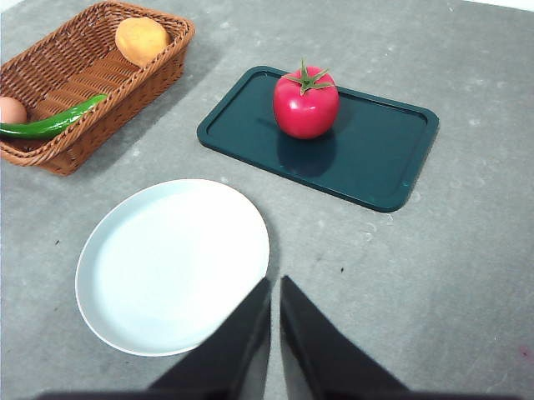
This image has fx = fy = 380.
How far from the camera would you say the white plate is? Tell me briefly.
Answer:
Roughly 373 millimetres from the viewpoint.
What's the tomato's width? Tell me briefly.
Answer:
That'd be about 74 millimetres.
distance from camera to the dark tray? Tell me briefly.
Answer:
I'd estimate 431 millimetres.
